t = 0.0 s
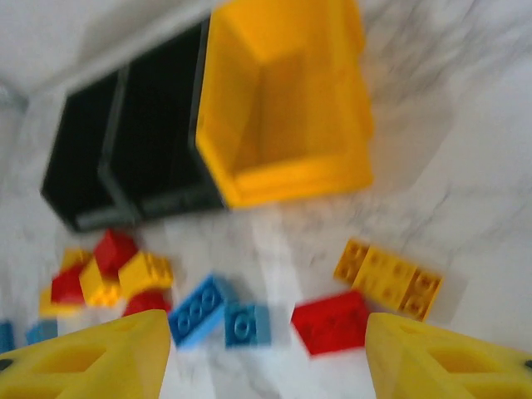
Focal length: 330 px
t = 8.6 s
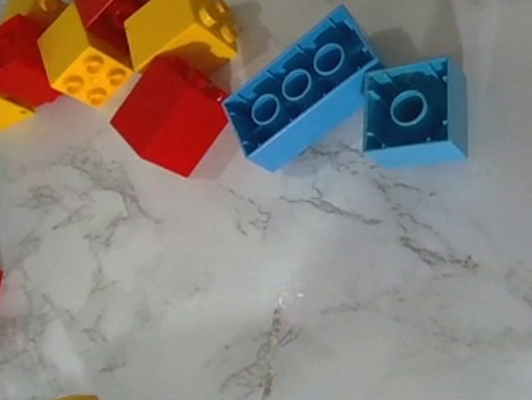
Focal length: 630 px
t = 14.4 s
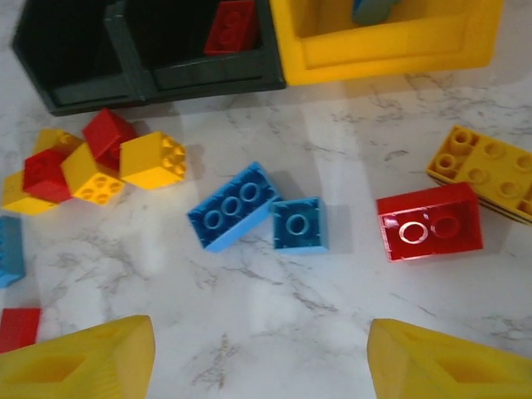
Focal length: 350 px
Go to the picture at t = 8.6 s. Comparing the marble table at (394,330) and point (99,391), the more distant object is point (99,391).
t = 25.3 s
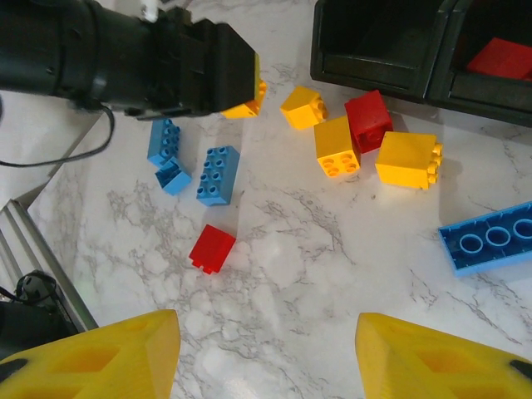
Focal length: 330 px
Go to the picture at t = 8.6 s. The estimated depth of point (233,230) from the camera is 27cm.
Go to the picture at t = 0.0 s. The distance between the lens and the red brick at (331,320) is 21cm.
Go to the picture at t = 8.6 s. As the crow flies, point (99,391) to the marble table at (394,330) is 15cm.
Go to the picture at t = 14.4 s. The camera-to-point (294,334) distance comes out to 22cm.
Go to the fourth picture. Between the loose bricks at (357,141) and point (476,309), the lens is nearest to point (476,309).
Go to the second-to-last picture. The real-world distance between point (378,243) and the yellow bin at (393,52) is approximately 12cm.
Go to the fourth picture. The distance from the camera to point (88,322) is 37cm.
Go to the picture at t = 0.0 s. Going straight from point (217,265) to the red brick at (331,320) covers 13cm.
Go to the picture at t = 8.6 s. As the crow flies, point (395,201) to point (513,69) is 6cm.
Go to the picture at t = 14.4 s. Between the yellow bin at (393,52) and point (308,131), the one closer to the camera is the yellow bin at (393,52).
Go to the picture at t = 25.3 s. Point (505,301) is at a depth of 21cm.
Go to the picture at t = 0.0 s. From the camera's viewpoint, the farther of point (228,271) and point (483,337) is point (228,271).
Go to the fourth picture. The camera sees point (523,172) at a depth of 24cm.
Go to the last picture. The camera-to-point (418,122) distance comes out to 29cm.
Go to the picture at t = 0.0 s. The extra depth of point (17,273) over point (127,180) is 18cm.
